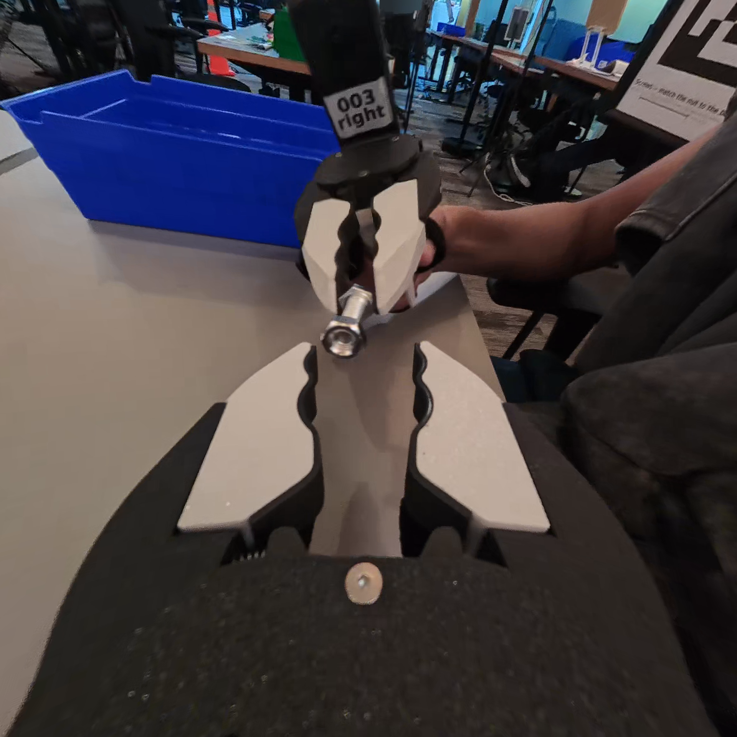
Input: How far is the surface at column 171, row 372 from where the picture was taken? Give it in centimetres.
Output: 24 centimeters.
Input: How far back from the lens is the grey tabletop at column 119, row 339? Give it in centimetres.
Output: 25 centimeters.
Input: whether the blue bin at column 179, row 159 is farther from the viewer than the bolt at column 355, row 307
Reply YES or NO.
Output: YES.
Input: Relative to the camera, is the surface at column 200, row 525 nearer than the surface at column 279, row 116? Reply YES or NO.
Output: YES.
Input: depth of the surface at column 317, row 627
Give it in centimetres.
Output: 4 centimeters.
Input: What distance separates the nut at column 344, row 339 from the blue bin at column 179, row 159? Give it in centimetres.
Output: 30 centimeters.
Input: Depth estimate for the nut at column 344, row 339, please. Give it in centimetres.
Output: 13 centimeters.
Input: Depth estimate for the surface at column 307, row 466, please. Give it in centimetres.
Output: 7 centimeters.
